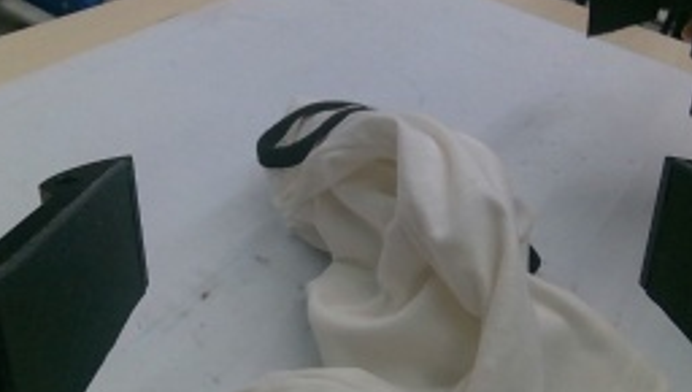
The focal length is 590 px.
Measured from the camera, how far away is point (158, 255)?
10.66 inches

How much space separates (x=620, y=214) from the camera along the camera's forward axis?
1.098ft

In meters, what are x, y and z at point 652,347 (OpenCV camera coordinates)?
(0.138, 0.068, 0.266)

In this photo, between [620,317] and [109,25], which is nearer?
[620,317]

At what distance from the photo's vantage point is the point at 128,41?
1.349 feet

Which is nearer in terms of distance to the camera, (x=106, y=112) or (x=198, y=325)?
(x=198, y=325)

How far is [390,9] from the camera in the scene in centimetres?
51.0

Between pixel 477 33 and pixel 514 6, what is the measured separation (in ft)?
0.353

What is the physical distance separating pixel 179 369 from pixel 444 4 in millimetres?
418

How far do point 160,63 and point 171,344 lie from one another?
0.737 feet

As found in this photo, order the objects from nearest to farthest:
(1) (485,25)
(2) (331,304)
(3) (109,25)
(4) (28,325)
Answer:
1. (4) (28,325)
2. (2) (331,304)
3. (3) (109,25)
4. (1) (485,25)

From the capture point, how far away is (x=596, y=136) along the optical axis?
1.293ft

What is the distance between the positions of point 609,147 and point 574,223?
0.092 metres

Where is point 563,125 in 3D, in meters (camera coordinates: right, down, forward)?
(0.148, -0.048, 0.399)

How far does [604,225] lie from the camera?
1.066 feet

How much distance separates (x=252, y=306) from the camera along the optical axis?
0.256m

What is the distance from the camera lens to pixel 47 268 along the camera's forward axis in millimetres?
71

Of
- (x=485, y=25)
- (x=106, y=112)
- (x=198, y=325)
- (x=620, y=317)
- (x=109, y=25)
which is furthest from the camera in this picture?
(x=485, y=25)

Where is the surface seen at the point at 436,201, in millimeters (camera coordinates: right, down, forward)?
(29, 2, 191)

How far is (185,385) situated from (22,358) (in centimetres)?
17.0

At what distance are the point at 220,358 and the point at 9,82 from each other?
0.789 feet

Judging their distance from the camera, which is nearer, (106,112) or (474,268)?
(474,268)

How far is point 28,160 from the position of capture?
30.7 cm
